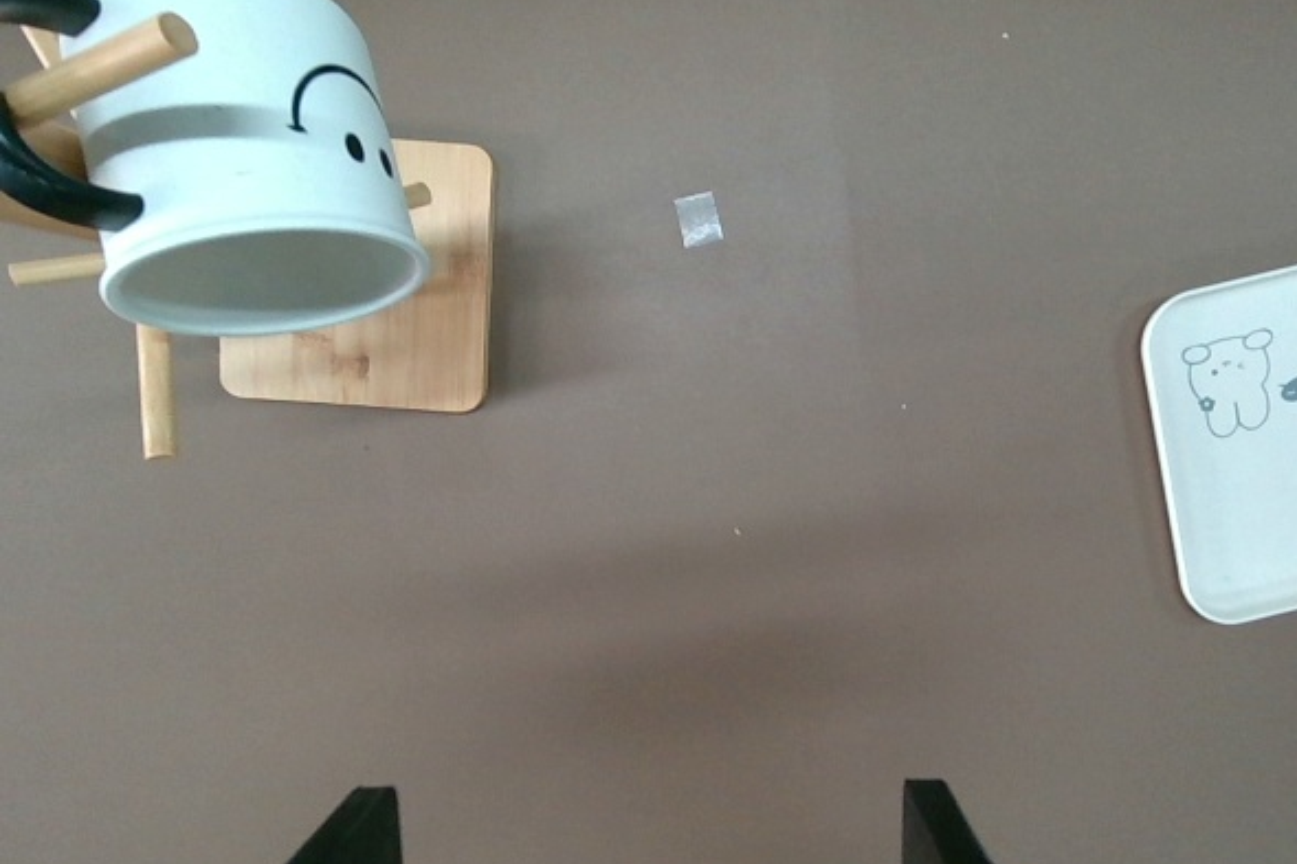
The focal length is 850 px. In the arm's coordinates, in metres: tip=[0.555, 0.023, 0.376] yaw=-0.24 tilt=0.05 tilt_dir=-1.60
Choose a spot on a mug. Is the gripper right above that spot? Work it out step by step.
Mug: pixel (247, 201)
Going straight down, the gripper lands at: (687, 493)
Error right in the image: about -0.114 m
Error up in the image: about 0.132 m
Image right, in the arm's axes = (cos(yaw), sin(yaw)) = (cos(-0.24), sin(-0.24)) = (0.971, -0.238)
Image up, in the arm's axes = (-sin(yaw), cos(yaw)) = (0.238, 0.971)
Move = error right * image right + error up * image up = -0.114 * (0.971, -0.238) + 0.132 * (0.238, 0.971) = (-0.079, 0.155) m
Target = tip + move = (0.555, 0.023) + (-0.079, 0.155) = (0.476, 0.178) m
Length of the move = sqrt((-0.079)^2 + 0.155^2) = 0.174 m
Lined up (within 0.02 m)? 0.174 >= 0.02, so no
